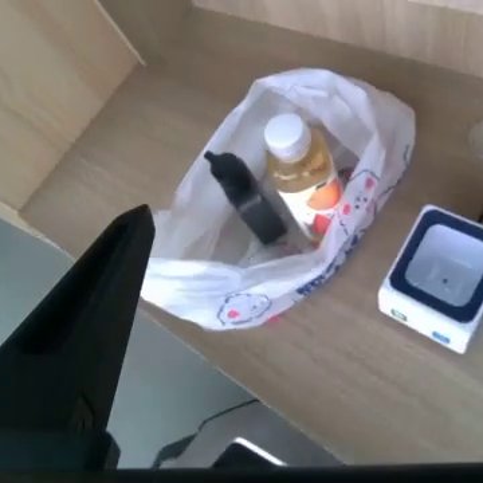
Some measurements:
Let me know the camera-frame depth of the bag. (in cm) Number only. 41.5
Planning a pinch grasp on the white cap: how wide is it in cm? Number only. 4.2
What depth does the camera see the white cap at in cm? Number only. 36.9
